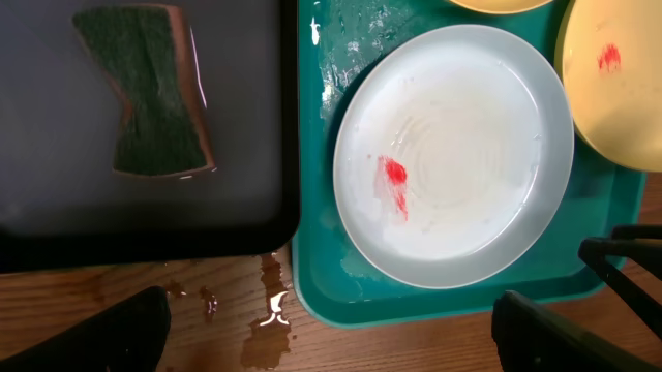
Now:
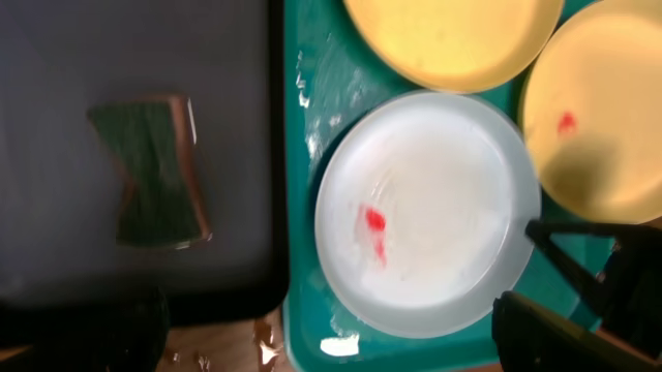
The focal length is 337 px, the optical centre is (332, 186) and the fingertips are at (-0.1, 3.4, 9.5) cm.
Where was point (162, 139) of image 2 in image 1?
[160, 52]
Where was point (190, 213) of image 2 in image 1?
[193, 139]
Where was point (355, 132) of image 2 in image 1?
[373, 76]
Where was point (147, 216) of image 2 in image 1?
[146, 140]
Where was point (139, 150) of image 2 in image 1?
[134, 63]
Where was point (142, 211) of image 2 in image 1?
[140, 133]
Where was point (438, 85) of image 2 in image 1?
[470, 2]
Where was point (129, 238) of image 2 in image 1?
[128, 164]
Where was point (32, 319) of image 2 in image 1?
[33, 248]
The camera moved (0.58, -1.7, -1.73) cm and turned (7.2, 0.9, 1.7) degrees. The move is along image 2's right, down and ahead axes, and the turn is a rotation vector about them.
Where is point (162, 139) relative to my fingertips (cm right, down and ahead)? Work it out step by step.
Same point in image 1: (160, 52)
Lens distortion: small
Corrected for the turn = (160, 52) rotated by (-7.2, -0.9, -1.7) degrees = (157, 103)
Disparity in y = 103 − 139 = -36 px
Pixels from centre = 103 − 186 = -83 px
Depth = (focal length × move down − pixels from centre × move ahead) ÷ disparity = (337 × (-1.7) − (-83) × (-1.73)) ÷ (-36) = (-572.9 − 143.59) ÷ (-36) = -716.49 ÷ (-36) = 19.9 cm
Right of the camera = (x − centre x) × depth ÷ focal length = (162 − 332) × 19.9 ÷ 337 = -10.0 cm
Down from the camera = (y − centre y) × depth ÷ focal length = (139 − 186) × 19.9 ÷ 337 = -2.8 cm
Offset = (right, down, depth) − fingertips = (-10.0, -2.8, 19.9) − (-0.1, 3.4, 9.5) = (-9.9, -6.2, 10.4) cm
Between the fingers? no
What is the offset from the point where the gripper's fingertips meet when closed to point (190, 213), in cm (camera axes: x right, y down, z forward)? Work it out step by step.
Same point in image 1: (193, 139)
Lens distortion: small
Corrected for the turn = (193, 139) rotated by (-7.2, -0.9, -1.7) degrees = (187, 186)
Disparity in y = 186 − 213 = -27 px
Pixels from centre = 186 − 186 = 0 px
Depth = (focal length × move down − pixels from centre × move ahead) ÷ disparity = (337 × (-1.7) − 0 × (-1.73)) ÷ (-27) = (-572.9 − 0) ÷ (-27) = -572.9 ÷ (-27) = 21.2 cm
Right of the camera = (x − centre x) × depth ÷ focal length = (190 − 332) × 21.2 ÷ 337 = -8.9 cm
Down from the camera = (y − centre y) × depth ÷ focal length = (213 − 186) × 21.2 ÷ 337 = 1.7 cm
Offset = (right, down, depth) − fingertips = (-8.9, 1.7, 21.2) − (-0.1, 3.4, 9.5) = (-8.8, -1.7, 11.7) cm
Between the fingers? no
